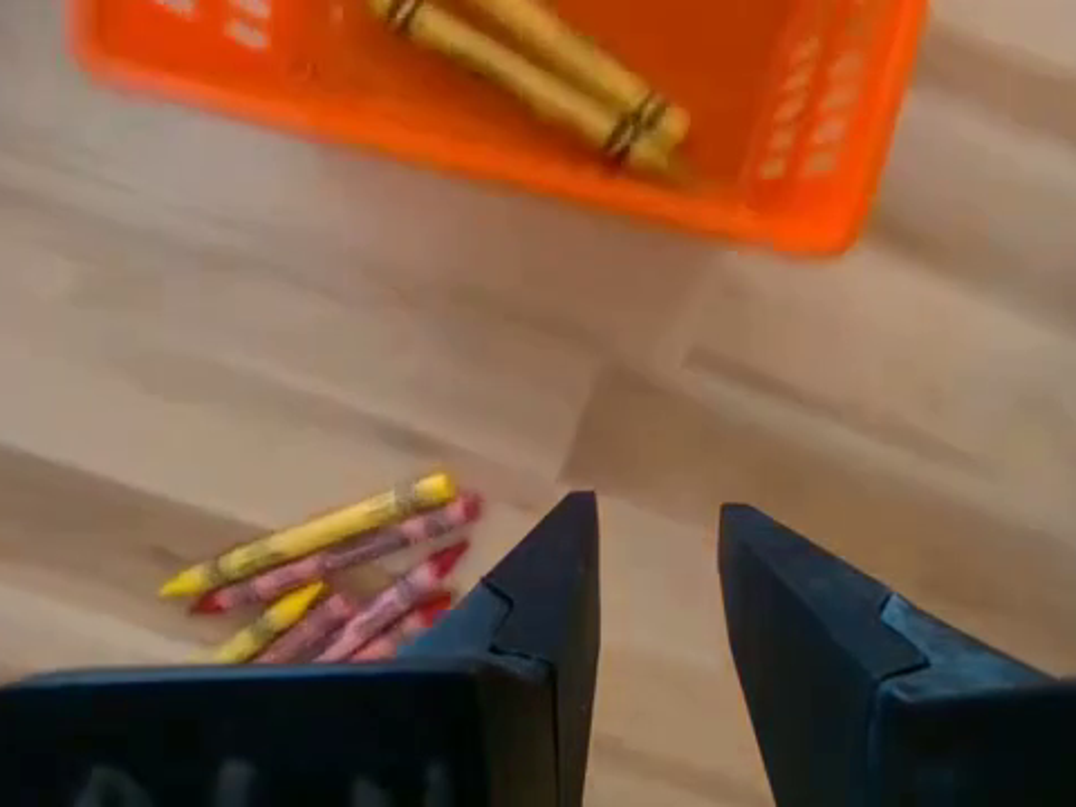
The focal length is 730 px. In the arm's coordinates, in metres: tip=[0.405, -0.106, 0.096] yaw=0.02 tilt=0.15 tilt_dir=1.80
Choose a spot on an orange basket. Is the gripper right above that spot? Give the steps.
Orange basket: at (785, 70)
Spot straight below the gripper: (653, 394)
Offset right in the picture ≈ 0.033 m
Offset up in the picture ≈ 0.085 m
Picture right, in the arm's axes = (cos(yaw), sin(yaw)) = (cos(0.02), sin(0.02)) = (1.000, 0.020)
Picture up, in the arm's axes = (-sin(yaw), cos(yaw)) = (-0.020, 1.000)
Move = offset right × picture right + offset up × picture up = 0.033 × (1.000, 0.020) + 0.085 × (-0.020, 1.000) = (0.031, 0.086) m
New position = tip + move = (0.405, -0.106) + (0.031, 0.086) = (0.436, -0.020) m
Length of the move = √(0.031² + 0.086²) = 0.091 m
Lined up (within 0.02 m)? 0.091 ≥ 0.02, so no
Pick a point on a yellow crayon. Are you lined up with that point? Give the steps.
Yellow crayon: at (386, 507)
Spot straight below the gripper: (653, 394)
Offset right in the picture ≈ -0.077 m
Offset up in the picture ≈ -0.032 m
Picture right, in the arm's axes = (cos(yaw), sin(yaw)) = (cos(0.02), sin(0.02)) = (1.000, 0.020)
Picture up, in the arm's axes = (-sin(yaw), cos(yaw)) = (-0.020, 1.000)
Move = offset right × picture right + offset up × picture up = -0.077 × (1.000, 0.020) + (-0.032) × (-0.020, 1.000) = (-0.076, -0.034) m
New position = tip + move = (0.405, -0.106) + (-0.076, -0.034) = (0.329, -0.140) m
Length of the move = √((-0.076)² + (-0.034)²) = 0.083 m
Lined up (within 0.02 m)? 0.083 ≥ 0.02, so no
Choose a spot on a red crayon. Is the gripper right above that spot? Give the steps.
Red crayon: at (431, 525)
Spot straight below the gripper: (653, 394)
Offset right in the picture ≈ -0.065 m
Offset up in the picture ≈ -0.039 m
Picture right, in the arm's axes = (cos(yaw), sin(yaw)) = (cos(0.02), sin(0.02)) = (1.000, 0.020)
Picture up, in the arm's axes = (-sin(yaw), cos(yaw)) = (-0.020, 1.000)
Move = offset right × picture right + offset up × picture up = -0.065 × (1.000, 0.020) + (-0.039) × (-0.020, 1.000) = (-0.064, -0.040) m
New position = tip + move = (0.405, -0.106) + (-0.064, -0.040) = (0.341, -0.146) m
Length of the move = √((-0.064)² + (-0.040)²) = 0.075 m
Lined up (within 0.02 m)? 0.075 ≥ 0.02, so no
